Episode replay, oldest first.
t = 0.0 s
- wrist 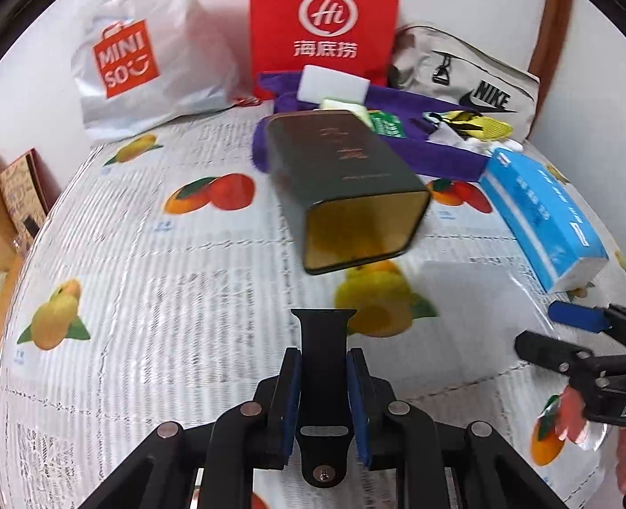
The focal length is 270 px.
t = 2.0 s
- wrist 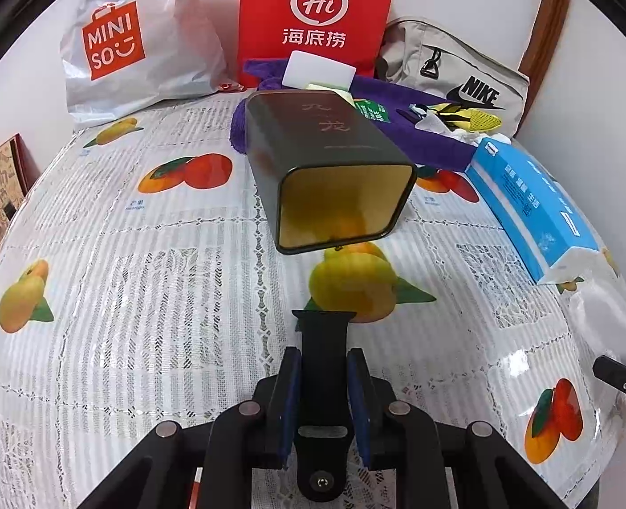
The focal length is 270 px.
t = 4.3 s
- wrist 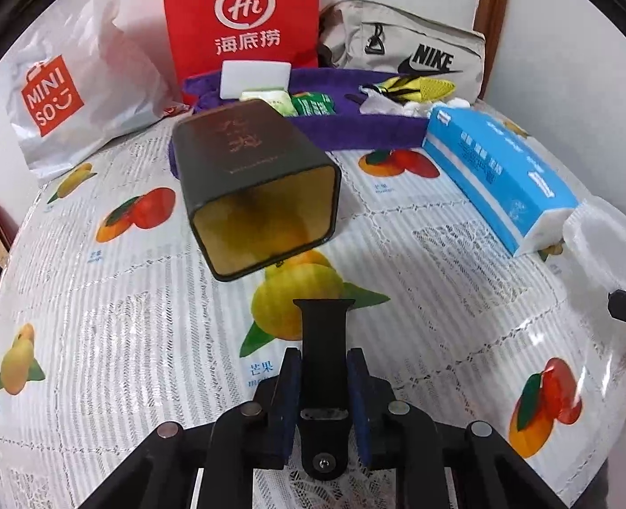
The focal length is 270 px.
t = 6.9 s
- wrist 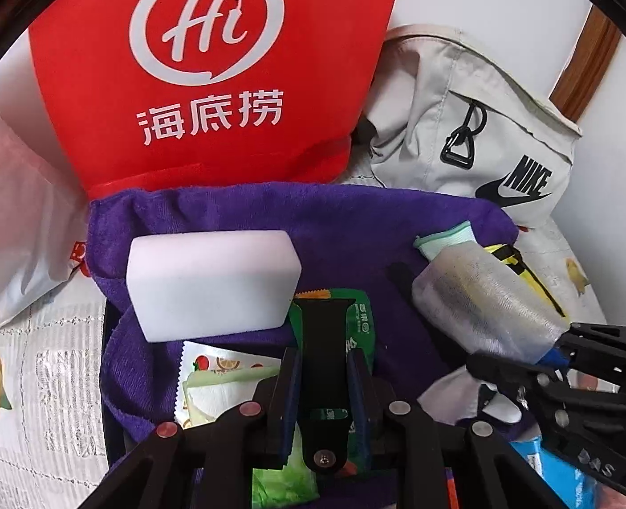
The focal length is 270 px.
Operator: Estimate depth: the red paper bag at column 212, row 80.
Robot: approximately 13.3 centimetres
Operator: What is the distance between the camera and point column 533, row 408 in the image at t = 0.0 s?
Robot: approximately 11.7 centimetres
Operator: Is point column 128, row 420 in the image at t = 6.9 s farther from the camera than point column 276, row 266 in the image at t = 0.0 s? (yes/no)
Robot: no
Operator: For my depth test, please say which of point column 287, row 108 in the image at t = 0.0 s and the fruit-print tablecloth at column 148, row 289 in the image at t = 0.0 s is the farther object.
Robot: point column 287, row 108 in the image at t = 0.0 s
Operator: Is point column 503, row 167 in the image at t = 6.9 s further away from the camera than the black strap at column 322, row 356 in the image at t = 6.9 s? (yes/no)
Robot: yes
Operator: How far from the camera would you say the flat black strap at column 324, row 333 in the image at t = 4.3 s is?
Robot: approximately 13.0 centimetres
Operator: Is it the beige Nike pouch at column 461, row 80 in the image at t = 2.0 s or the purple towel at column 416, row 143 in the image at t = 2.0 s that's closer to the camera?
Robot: the purple towel
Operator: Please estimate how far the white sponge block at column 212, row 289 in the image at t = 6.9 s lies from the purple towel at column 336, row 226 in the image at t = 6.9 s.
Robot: approximately 12.4 centimetres
